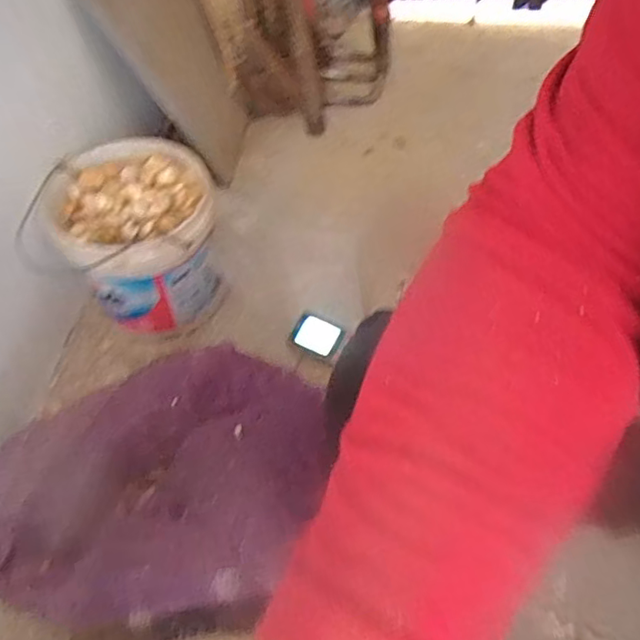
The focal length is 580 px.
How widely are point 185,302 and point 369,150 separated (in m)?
0.47

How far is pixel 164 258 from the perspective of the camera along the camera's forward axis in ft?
2.28

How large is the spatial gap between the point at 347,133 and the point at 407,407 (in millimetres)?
955

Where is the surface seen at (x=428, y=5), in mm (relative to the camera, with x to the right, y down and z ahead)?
(236, -687, 1272)

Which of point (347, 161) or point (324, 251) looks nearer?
point (324, 251)

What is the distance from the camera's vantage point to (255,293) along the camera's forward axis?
84.1 cm

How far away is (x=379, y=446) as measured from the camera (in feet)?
0.63

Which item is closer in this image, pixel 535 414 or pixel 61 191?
pixel 535 414

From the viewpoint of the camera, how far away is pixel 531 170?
0.719 feet

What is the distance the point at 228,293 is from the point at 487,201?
628 mm

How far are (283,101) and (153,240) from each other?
55.8 centimetres

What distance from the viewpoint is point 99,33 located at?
33.56 inches

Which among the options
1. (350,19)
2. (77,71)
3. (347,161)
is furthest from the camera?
(350,19)

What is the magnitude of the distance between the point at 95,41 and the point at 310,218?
40.9 cm

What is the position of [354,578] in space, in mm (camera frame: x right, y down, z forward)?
(10, 75, 169)

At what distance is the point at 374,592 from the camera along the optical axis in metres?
0.17

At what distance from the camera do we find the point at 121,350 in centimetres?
81.8

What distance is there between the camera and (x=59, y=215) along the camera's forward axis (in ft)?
2.38

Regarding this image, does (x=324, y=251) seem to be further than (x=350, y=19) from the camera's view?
No

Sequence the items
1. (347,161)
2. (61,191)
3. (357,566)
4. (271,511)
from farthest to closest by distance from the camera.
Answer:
(347,161) > (61,191) > (271,511) > (357,566)

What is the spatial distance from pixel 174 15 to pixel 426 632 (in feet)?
3.26

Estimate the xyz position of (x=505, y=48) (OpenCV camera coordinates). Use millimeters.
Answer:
(382, -559, 1196)

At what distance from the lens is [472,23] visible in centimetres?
126.6
